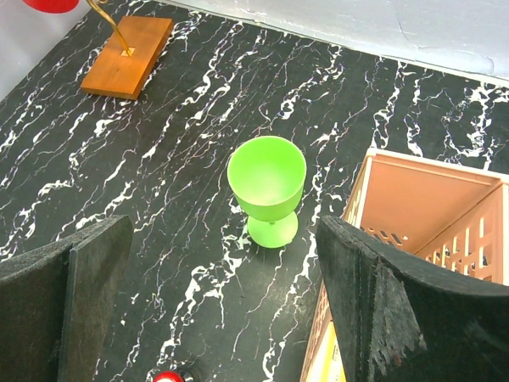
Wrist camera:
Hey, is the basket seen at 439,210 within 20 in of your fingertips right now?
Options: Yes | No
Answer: Yes
